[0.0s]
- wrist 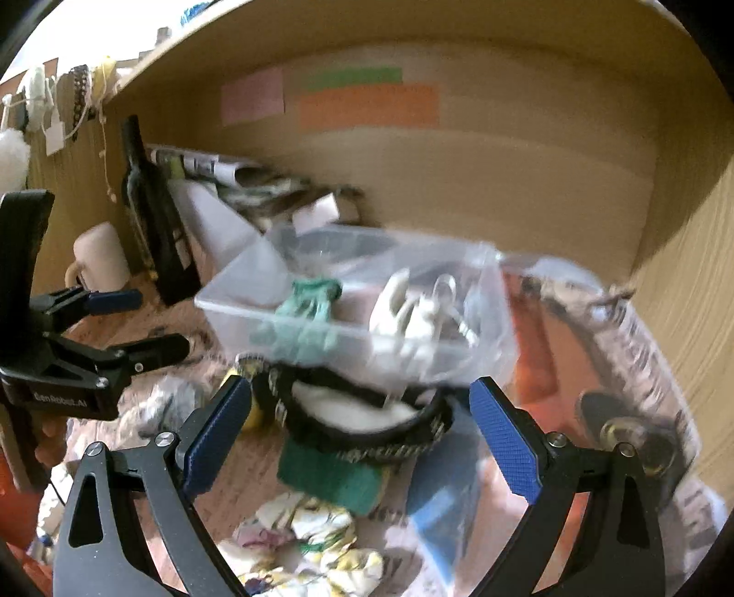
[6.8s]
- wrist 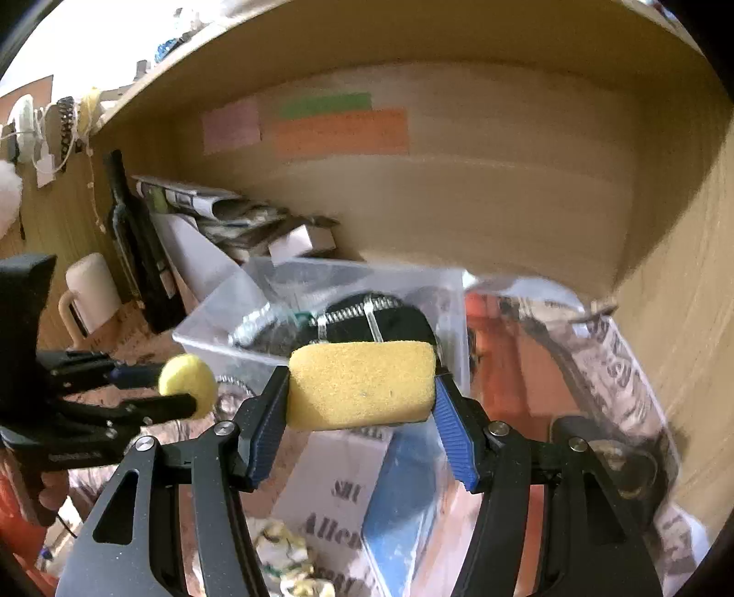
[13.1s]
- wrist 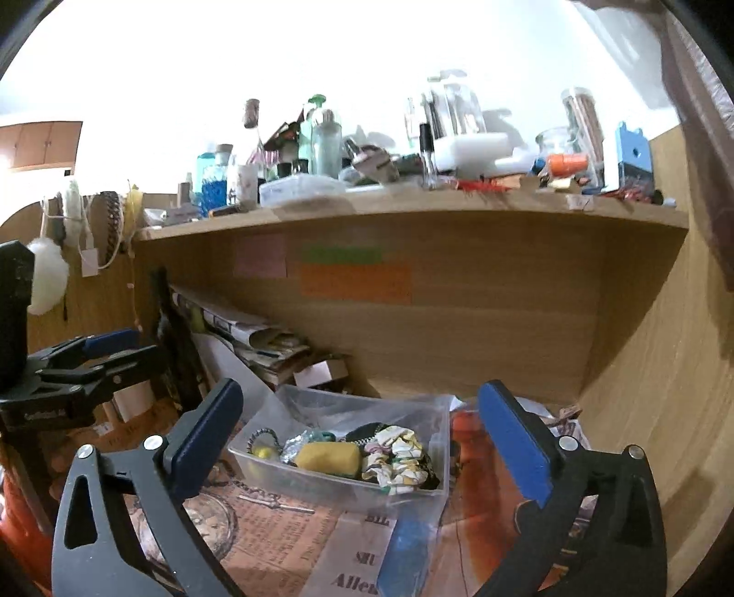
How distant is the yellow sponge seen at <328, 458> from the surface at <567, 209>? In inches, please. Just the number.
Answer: 12.6
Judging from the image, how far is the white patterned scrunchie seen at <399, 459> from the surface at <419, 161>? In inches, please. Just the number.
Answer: 11.4
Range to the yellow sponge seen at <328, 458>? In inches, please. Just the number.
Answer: 10.7
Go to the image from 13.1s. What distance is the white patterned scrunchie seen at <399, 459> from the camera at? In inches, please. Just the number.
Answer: 10.5
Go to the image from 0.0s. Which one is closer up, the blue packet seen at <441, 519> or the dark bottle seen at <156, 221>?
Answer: blue packet
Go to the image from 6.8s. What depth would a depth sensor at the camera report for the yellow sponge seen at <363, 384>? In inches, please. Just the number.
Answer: 4.1
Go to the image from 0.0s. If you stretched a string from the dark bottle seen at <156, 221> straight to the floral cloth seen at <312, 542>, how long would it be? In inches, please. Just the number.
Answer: 15.5
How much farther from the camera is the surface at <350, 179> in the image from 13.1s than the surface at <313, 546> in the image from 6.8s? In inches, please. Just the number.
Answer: 4.4
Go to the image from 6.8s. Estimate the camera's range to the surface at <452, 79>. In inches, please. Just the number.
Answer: 9.7
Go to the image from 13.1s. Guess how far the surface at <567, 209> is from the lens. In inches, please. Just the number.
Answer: 6.3
